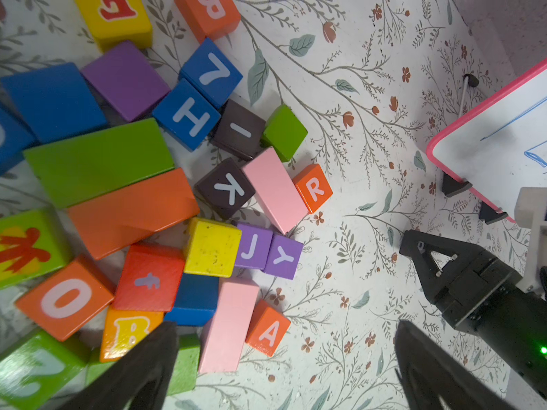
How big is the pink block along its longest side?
2.3 inches.
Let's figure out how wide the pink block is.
1.2 inches.
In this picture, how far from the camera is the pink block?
6.9 inches.
